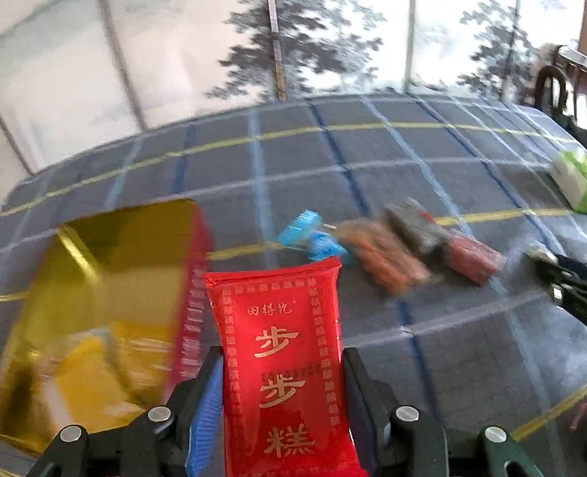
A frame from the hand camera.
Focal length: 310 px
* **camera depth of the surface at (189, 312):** 20.9 centimeters
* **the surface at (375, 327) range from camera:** 22.6 centimeters
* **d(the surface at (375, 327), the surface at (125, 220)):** 25.7 centimeters
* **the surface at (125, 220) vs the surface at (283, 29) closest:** The surface at (125, 220)
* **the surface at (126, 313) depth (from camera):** 24.9 centimeters
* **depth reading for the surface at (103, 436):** 6.1 centimeters
